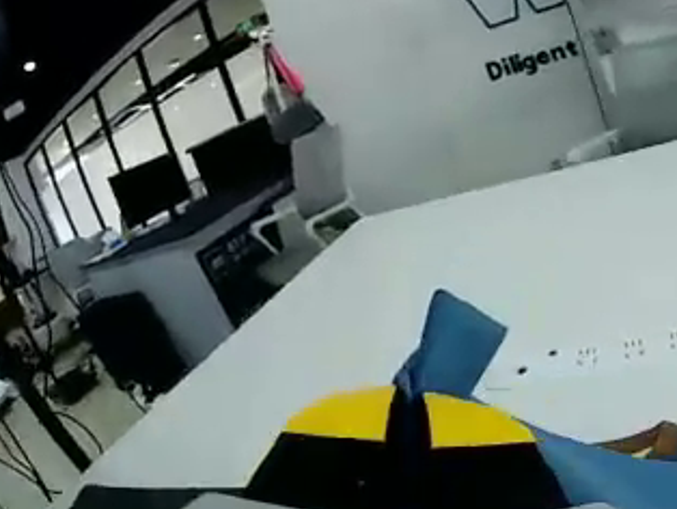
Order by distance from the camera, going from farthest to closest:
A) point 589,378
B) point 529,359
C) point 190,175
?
point 190,175, point 529,359, point 589,378

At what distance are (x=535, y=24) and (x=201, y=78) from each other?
289.2cm

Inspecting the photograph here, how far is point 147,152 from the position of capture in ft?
14.445

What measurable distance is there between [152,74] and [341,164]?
301.1cm

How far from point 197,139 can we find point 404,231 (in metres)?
3.622

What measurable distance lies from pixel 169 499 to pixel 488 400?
0.320m

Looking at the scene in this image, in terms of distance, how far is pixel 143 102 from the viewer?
417.1 centimetres

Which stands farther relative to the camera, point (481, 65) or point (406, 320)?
point (481, 65)

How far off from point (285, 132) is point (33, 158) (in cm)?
501.8

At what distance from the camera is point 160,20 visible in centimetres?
363.7

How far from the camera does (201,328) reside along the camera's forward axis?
2278 mm

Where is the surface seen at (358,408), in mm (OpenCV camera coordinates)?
(4, 36, 102)

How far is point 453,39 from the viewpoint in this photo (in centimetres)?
225.6

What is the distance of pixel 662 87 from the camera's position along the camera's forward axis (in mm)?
1291

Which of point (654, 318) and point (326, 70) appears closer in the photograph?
point (654, 318)

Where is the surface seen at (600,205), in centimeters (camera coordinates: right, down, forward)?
(39.1, -6.4, 60.2)

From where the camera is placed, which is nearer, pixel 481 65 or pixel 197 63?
pixel 481 65

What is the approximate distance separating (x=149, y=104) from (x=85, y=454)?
4.175m

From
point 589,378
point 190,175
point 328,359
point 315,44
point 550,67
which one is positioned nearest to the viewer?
point 589,378

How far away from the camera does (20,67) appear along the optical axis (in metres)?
3.633

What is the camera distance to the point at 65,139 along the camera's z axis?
4912 mm

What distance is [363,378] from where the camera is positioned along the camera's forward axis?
477mm

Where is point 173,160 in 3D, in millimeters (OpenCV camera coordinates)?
(-1137, -601, 2922)
